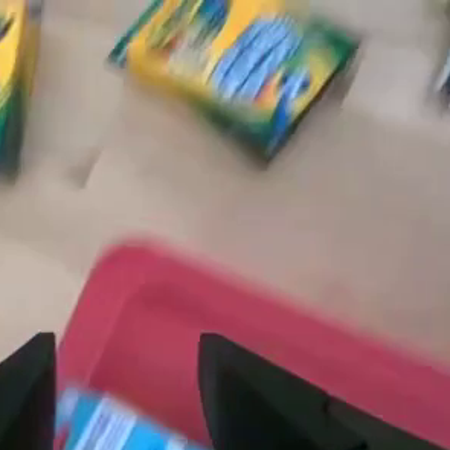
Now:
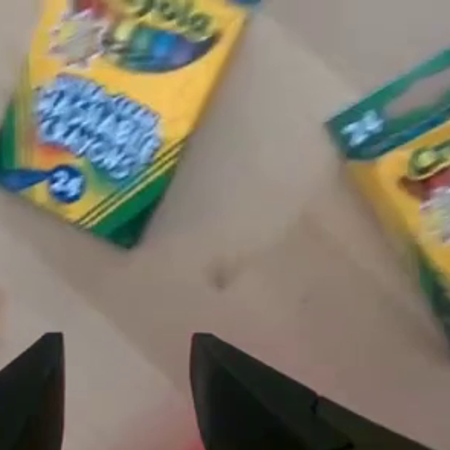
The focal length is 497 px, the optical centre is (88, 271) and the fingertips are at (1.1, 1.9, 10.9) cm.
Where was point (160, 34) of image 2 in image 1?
out of view
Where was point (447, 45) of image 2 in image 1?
out of view
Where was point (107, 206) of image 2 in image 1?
out of view
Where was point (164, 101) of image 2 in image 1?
out of view
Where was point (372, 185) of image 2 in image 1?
[139, 70]
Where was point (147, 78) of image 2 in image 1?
out of view
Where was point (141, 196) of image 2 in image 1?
out of view
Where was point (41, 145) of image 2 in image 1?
out of view
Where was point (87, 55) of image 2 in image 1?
out of view
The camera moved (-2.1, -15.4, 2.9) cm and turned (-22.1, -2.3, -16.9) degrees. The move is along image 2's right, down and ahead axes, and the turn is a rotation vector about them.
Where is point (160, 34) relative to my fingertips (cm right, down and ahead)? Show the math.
Same point in image 1: out of view, so can't triangulate
Depth: about 17.8 cm
Right of the camera = (x - centre x) * depth / focal length = (160 - 88) * 17.8 / 497 = 2.6 cm
Down from the camera = (y - centre y) * depth / focal length = (34 - 271) * 17.8 / 497 = -8.5 cm
Offset = (right, down, depth) - fingertips = (2.6, -8.5, 17.8) - (1.1, 1.9, 10.9) = (1.5, -10.4, 6.9) cm
Would closing now pinch that exact spot? no
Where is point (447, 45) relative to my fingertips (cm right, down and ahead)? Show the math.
Same point in image 1: out of view, so can't triangulate
Depth: about 18.0 cm
Right of the camera: about 13.2 cm
Down from the camera: about -8.3 cm
Offset = (right, down, depth) - fingertips = (13.2, -8.3, 18.0) - (1.1, 1.9, 10.9) = (12.1, -10.2, 7.1) cm
Would closing now pinch that exact spot? no
